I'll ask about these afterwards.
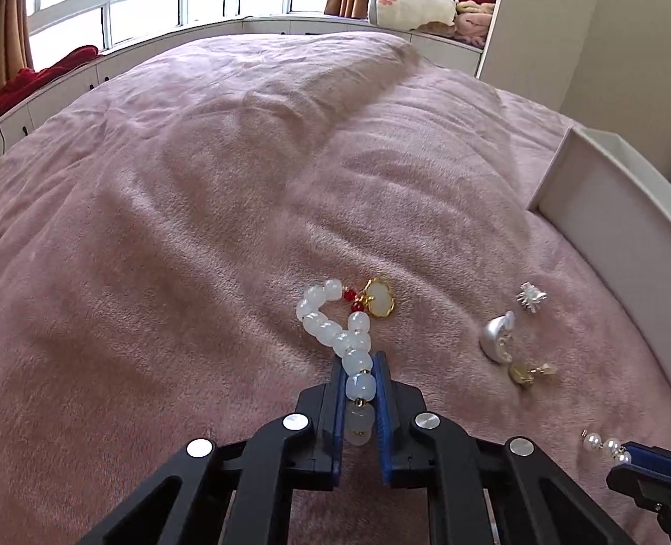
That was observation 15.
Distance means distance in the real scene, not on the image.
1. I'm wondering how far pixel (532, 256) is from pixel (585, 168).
0.099 m.
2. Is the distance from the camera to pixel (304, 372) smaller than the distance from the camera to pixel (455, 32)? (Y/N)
Y.
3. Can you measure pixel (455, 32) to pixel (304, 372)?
1.734 m.
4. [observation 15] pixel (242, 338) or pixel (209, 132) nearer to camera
Pixel (242, 338).
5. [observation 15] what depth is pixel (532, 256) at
0.200 m.
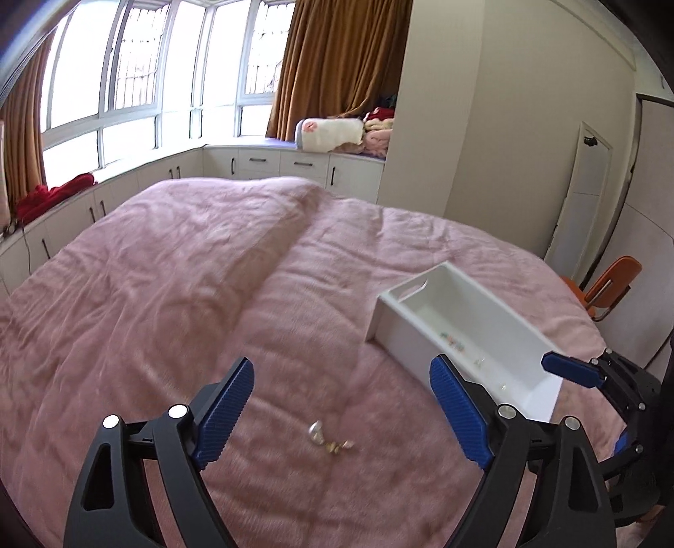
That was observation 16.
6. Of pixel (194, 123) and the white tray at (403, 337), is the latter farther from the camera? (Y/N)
N.
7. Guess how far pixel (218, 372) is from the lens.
0.300 m.
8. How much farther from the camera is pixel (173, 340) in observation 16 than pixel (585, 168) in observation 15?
0.111 m.
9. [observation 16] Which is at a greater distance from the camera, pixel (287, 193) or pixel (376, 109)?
Pixel (376, 109).
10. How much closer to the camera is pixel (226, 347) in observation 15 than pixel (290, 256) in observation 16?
0.400 m.
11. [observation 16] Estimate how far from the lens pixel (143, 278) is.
0.420 m.
